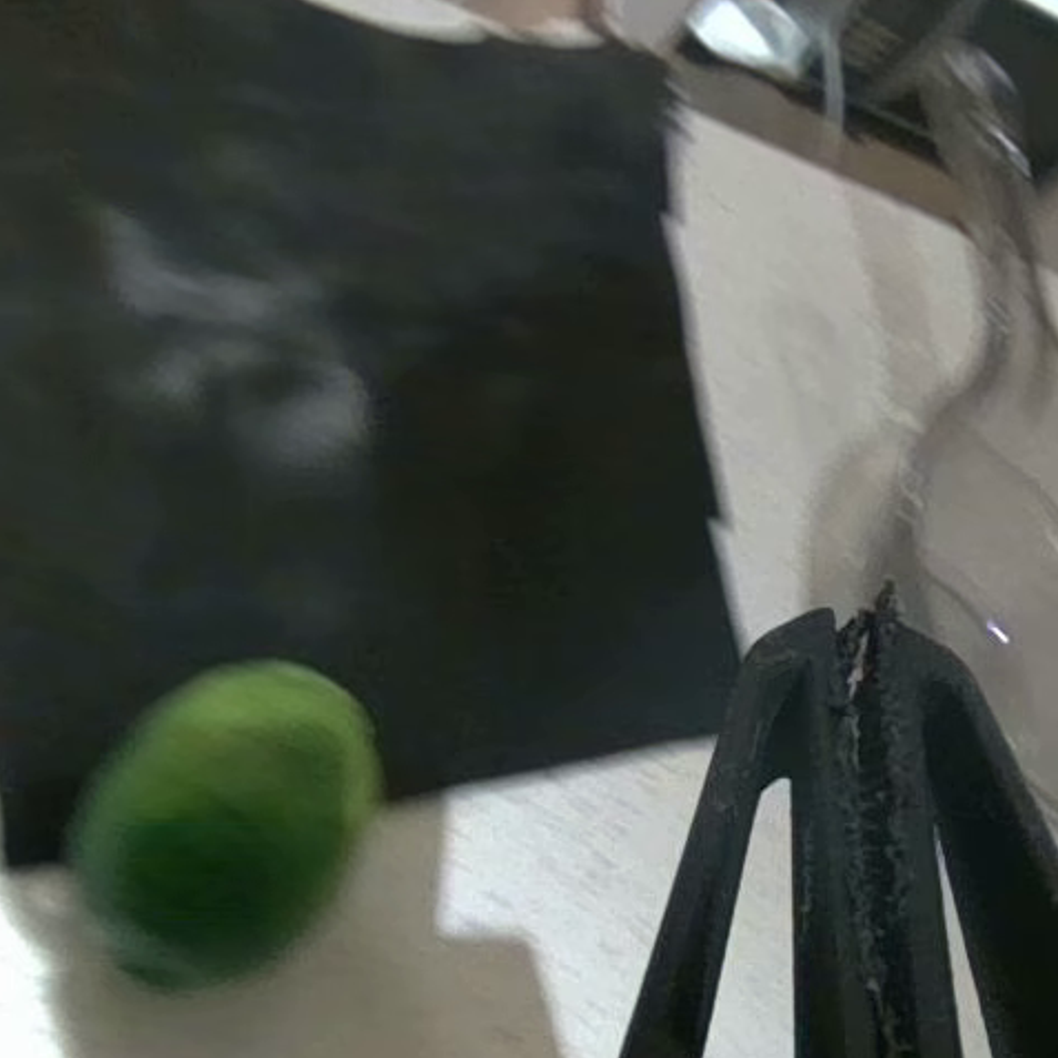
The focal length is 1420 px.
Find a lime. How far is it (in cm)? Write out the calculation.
Pixel: (227, 817)
Opposite edges: (116, 962), (337, 685)
Apparent size = √((337 − 116)² + (962 − 685)²) = 354 px
Physical size ≈ 7.7 cm
Distance from the camera = focal length × physical size ÷ apparent size = 1420 × 7.7 ÷ 354 = 30.9 cm
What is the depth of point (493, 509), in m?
0.435
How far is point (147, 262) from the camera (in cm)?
39.3
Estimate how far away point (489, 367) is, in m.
0.447
